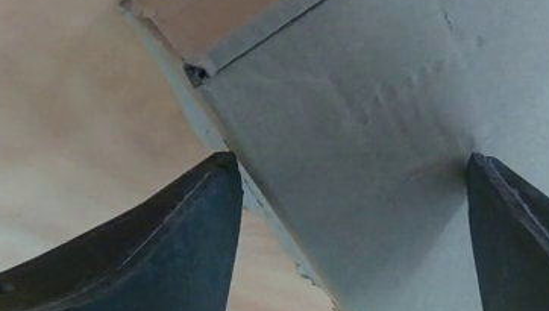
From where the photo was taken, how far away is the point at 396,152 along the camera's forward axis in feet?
0.437

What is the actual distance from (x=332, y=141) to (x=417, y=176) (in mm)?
23

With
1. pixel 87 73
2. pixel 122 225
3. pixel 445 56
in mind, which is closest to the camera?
pixel 122 225

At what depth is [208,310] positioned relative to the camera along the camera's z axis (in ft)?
0.404

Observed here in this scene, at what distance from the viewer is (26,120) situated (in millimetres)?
167

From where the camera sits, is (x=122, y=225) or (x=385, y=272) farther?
(x=385, y=272)

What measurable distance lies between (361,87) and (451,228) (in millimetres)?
44

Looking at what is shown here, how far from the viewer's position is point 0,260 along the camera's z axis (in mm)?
179

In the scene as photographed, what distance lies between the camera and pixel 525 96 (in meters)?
0.140

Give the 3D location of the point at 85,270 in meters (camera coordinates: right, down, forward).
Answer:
(-0.023, 0.014, 0.087)

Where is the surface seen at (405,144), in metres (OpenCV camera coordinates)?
(0.027, -0.002, 0.133)

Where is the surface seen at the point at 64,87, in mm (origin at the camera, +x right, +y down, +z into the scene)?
(-51, -17, 167)

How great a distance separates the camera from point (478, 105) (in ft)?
0.447

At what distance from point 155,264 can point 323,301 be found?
14.1 centimetres

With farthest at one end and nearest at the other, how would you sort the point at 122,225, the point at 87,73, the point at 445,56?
the point at 87,73 → the point at 445,56 → the point at 122,225

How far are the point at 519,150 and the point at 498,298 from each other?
1.68 inches

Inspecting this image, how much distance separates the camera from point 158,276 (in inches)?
3.67

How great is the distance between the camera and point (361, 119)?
0.417 ft

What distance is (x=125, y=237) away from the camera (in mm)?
99

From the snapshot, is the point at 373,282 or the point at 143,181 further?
the point at 143,181

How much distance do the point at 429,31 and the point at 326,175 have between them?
0.115ft

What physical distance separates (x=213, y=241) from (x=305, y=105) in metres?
0.031

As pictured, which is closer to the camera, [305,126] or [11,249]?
[305,126]
